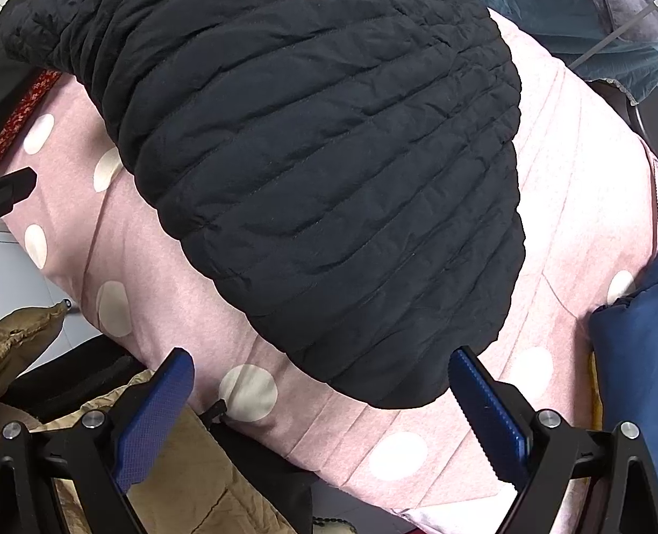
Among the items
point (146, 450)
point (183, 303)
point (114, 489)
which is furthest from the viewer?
point (183, 303)

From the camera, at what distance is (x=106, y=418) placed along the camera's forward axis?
63 mm

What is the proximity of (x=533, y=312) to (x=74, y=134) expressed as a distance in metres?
0.62

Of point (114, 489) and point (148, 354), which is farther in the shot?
point (148, 354)

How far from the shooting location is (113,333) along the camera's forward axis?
316 millimetres

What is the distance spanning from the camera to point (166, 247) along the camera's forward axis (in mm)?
313

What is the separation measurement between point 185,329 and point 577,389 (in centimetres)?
48.4

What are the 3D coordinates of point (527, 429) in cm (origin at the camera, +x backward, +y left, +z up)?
(-6.6, -5.1, -4.1)

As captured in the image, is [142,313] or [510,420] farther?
[142,313]

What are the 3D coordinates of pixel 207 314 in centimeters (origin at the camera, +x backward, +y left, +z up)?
(-31.5, 12.2, -4.8)

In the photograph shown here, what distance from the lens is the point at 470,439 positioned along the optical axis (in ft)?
1.05

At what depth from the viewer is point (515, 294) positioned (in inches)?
12.63

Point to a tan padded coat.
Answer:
(213, 515)

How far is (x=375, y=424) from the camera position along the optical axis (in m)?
0.32

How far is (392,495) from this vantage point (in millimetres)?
319

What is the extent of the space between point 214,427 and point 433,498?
0.908ft

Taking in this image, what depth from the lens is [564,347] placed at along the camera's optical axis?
12.67 inches

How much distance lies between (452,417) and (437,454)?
0.160 ft
